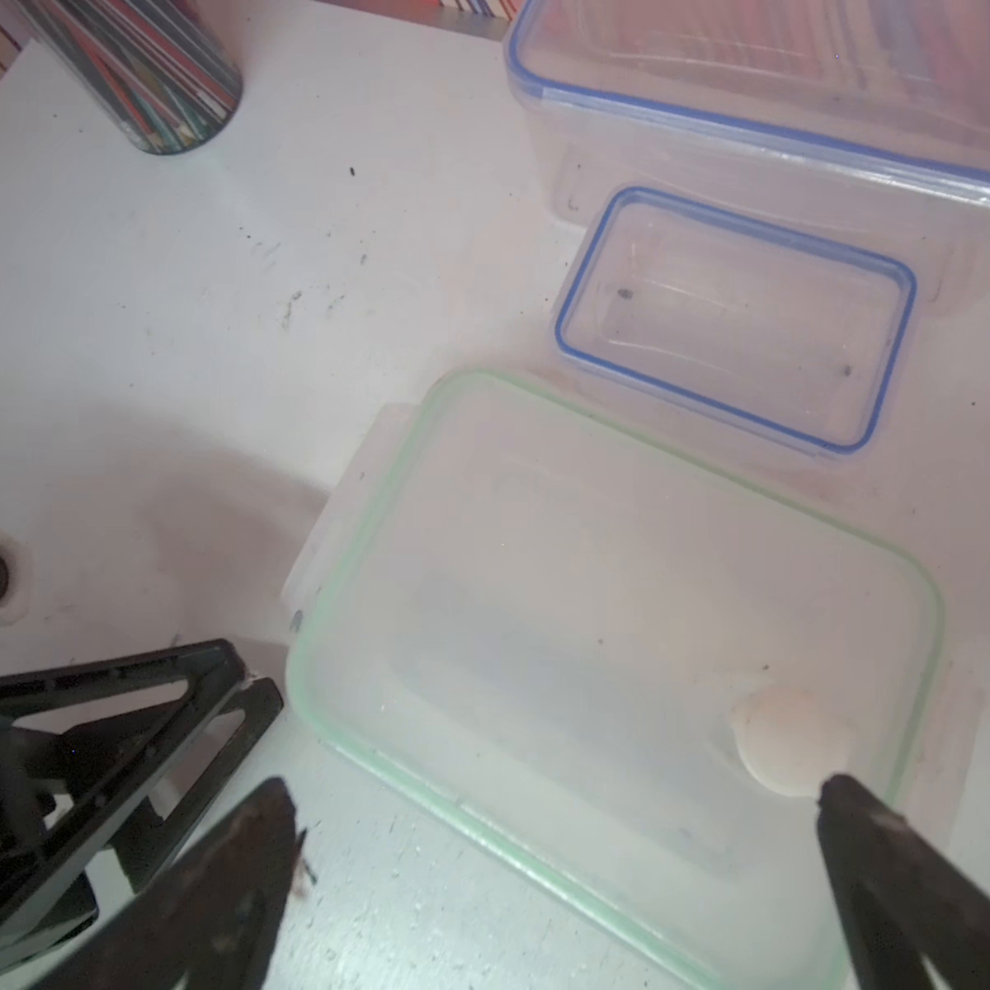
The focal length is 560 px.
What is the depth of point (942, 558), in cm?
24.2
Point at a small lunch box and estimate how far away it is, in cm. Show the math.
Pixel: (730, 325)
Opposite edges: (574, 266), (893, 369)
Span in pixels = √((893 − 574)² + (369 − 266)²) = 335 px
Physical span ≈ 16.7 cm
Distance = focal length × physical span ÷ span in pixels = 560 × 16.7 ÷ 335 = 27.9 cm
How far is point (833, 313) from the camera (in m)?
0.278
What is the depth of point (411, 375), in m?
0.298
